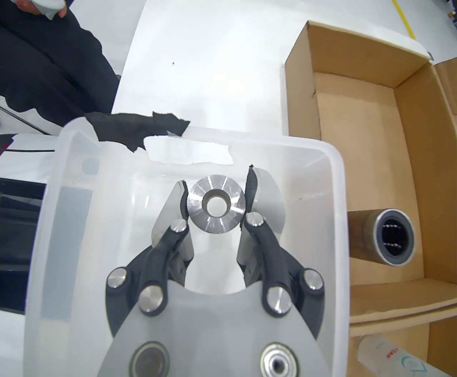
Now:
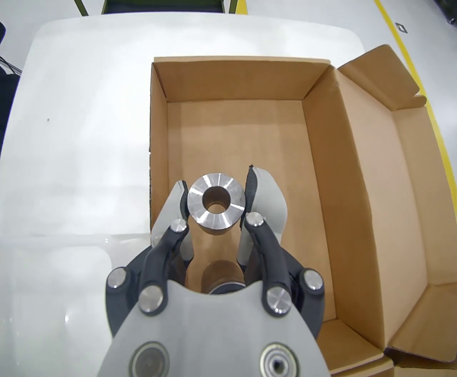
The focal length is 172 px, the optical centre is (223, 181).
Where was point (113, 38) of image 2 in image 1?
[232, 6]
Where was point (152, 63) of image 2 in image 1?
[307, 26]
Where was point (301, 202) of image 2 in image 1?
[398, 173]
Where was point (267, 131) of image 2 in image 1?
[369, 108]
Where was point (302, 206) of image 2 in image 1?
[399, 176]
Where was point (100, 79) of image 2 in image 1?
[223, 38]
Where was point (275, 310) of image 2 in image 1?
on the gripper
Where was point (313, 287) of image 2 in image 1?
on the gripper
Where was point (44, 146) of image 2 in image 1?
[170, 85]
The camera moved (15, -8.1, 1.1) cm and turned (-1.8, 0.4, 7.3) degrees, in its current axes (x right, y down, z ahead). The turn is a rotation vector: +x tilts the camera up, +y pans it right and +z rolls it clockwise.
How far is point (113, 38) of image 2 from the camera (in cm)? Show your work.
Match in image 1: (232, 6)
Lens distortion: too large to triangulate
Depth ≈ 25.5 cm
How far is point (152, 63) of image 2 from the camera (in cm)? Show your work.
Match in image 1: (307, 26)
Lens distortion: too large to triangulate
Depth ≈ 17.7 cm
